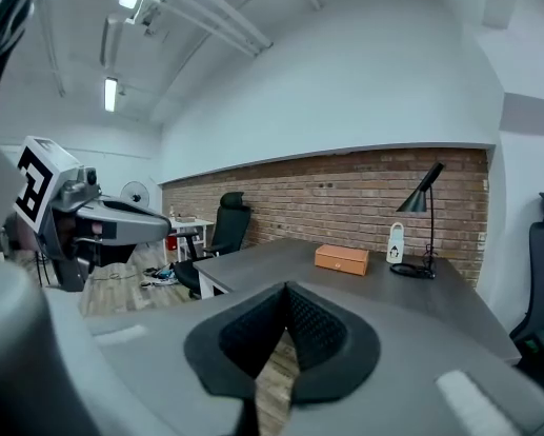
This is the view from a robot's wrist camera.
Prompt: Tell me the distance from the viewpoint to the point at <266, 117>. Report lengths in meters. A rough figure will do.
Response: 1.31 m

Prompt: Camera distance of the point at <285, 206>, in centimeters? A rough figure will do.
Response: 141 cm

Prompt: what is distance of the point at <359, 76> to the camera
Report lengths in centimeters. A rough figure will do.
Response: 76 cm

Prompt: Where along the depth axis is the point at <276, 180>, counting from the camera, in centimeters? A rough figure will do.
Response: 146 cm

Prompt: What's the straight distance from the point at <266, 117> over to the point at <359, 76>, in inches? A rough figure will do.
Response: 34 in

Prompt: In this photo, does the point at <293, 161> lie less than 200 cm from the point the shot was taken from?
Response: Yes

